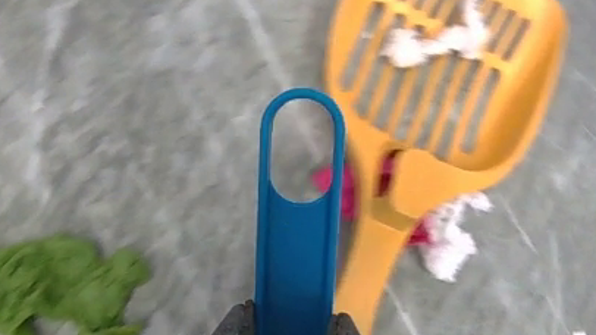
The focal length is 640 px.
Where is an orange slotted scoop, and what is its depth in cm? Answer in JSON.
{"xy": [451, 112], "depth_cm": 30.6}
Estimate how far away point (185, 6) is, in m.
0.27
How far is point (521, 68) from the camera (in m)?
0.31
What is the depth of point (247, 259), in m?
0.27
